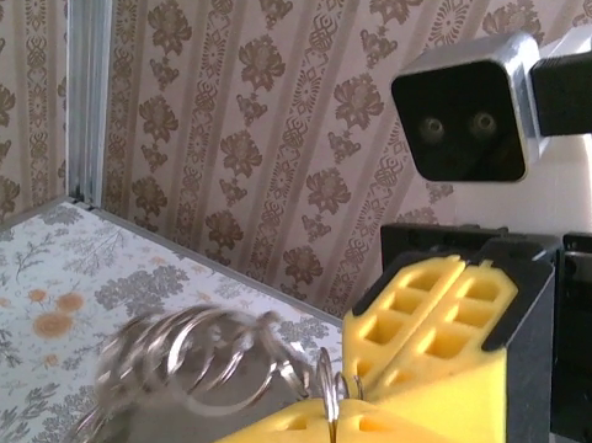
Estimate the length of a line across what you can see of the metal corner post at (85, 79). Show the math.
Physical size ≈ 5.7 cm
Edge pixels: (68, 79), (108, 80)
Apparent size = √((108 − 68)² + (80 − 79)²) = 40 px
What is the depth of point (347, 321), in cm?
14.5
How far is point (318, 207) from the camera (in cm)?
71.0
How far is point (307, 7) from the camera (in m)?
0.590
